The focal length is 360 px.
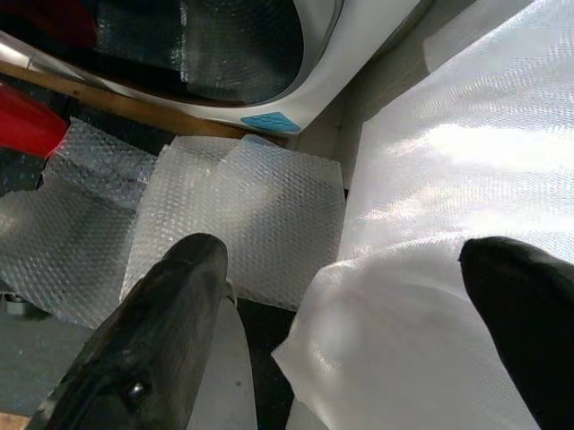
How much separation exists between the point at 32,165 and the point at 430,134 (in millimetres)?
594

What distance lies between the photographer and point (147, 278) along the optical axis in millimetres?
72

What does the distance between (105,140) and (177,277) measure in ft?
1.977

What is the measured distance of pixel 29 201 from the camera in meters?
0.511

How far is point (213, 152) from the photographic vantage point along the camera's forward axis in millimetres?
581

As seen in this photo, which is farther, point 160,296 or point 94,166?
point 94,166

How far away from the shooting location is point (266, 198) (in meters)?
0.557

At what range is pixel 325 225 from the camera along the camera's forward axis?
1.833 ft

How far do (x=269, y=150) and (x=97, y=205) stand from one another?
28.1cm

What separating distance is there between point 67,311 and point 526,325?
516 millimetres

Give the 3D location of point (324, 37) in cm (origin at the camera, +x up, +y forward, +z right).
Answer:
(14.8, 30.7, 3.1)

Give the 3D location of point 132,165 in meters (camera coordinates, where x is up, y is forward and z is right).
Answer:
(0.075, 0.584, -0.251)

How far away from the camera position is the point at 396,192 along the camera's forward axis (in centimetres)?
26.9

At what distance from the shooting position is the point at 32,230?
48.7 centimetres

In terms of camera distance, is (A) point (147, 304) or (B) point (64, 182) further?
(B) point (64, 182)

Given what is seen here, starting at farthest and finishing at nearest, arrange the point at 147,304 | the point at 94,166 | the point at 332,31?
the point at 94,166 > the point at 332,31 > the point at 147,304

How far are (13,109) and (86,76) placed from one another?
0.148 meters

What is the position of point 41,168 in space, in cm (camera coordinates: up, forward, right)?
(6.7, 56.9, -38.8)

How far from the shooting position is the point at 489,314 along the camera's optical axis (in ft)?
0.298

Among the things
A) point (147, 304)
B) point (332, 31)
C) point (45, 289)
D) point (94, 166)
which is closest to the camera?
point (147, 304)

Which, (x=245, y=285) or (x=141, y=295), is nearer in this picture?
(x=141, y=295)

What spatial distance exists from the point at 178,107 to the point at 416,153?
479mm

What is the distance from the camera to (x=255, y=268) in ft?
1.666
